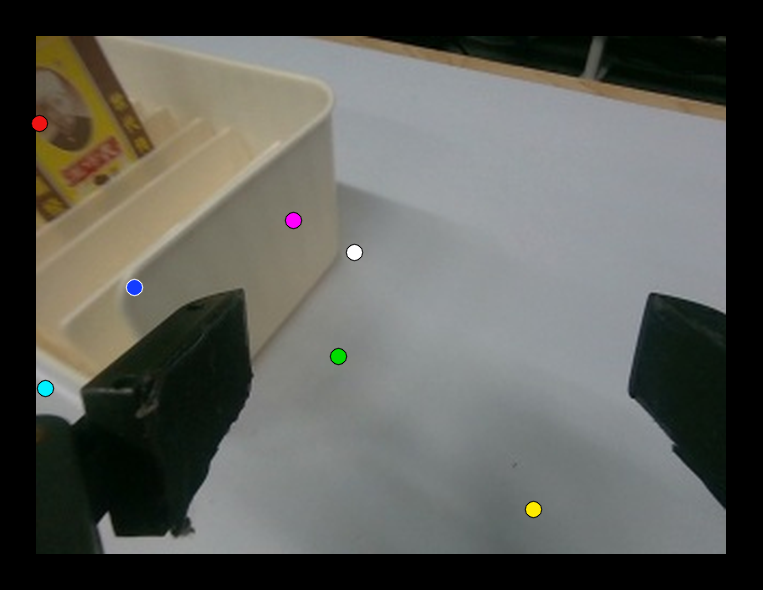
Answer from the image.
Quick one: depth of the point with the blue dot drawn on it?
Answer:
About 13.7 cm.
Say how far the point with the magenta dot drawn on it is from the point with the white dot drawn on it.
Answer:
About 6.9 cm.
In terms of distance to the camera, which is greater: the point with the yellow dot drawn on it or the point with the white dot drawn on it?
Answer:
The point with the white dot drawn on it.
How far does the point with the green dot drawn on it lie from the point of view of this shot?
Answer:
About 22.0 cm.
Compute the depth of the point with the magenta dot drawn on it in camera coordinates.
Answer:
About 19.6 cm.
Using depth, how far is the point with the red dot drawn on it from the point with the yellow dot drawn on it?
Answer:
About 23.5 cm.
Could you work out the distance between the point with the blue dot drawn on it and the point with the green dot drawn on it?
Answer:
About 10.3 cm.
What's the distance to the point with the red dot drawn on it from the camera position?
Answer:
About 17.9 cm.
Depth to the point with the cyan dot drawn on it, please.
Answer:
About 22.2 cm.
